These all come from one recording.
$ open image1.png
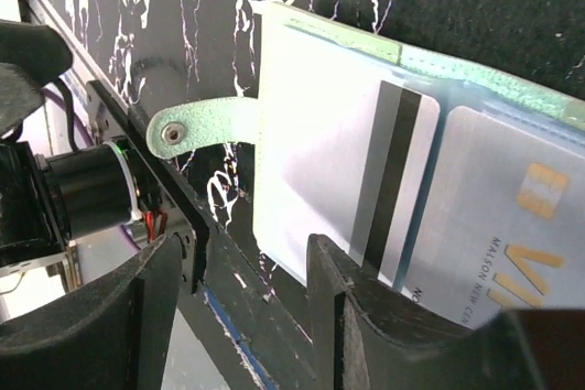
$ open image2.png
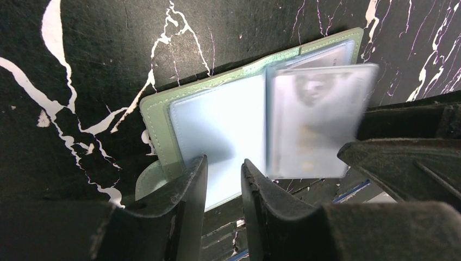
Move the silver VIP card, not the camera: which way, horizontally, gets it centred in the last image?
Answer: left
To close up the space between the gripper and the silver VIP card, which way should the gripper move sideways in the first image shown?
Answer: right
